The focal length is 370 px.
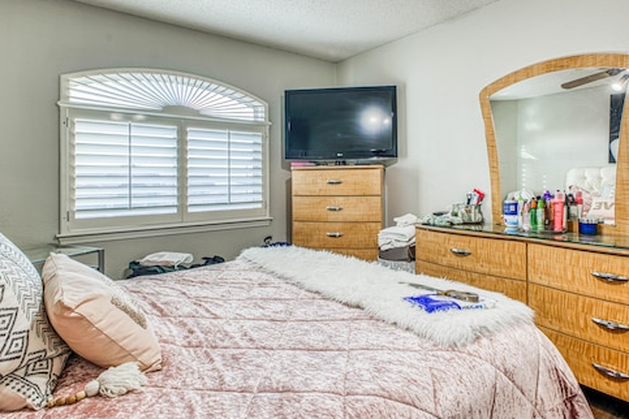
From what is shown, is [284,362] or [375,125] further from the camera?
[375,125]

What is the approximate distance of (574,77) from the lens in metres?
2.27

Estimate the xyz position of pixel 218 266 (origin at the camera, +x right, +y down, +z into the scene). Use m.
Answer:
(-0.55, 0.32, 2.21)

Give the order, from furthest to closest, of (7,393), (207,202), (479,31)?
(207,202) > (479,31) > (7,393)

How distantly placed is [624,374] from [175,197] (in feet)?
10.3

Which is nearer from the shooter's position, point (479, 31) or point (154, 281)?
point (154, 281)

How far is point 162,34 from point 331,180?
6.16 ft

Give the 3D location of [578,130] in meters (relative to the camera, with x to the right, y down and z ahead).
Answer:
(1.67, -0.50, 2.27)

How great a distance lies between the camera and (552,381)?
4.04 feet

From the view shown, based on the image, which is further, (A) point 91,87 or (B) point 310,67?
(B) point 310,67

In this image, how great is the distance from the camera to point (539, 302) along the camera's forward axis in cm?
205

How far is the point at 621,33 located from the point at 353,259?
205 cm

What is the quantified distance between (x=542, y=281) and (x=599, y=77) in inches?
51.0

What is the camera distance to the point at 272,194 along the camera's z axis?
12.4 ft

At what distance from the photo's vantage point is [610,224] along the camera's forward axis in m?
2.15

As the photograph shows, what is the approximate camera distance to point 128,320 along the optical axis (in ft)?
3.46

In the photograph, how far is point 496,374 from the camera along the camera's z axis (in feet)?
3.53

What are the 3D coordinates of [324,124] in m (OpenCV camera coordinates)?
(0.10, -0.83, 3.54)

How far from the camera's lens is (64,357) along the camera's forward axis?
1.04m

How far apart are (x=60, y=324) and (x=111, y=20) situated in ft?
8.91

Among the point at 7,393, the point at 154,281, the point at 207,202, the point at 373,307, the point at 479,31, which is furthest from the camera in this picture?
the point at 207,202

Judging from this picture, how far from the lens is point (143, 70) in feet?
9.71

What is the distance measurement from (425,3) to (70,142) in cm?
280
